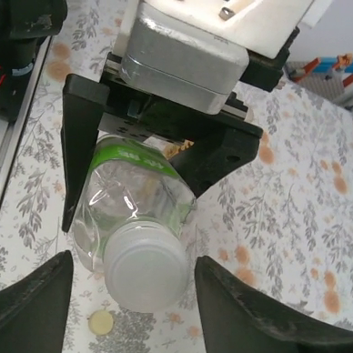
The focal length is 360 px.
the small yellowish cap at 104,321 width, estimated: 3.1 centimetres
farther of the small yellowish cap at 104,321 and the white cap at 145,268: the small yellowish cap
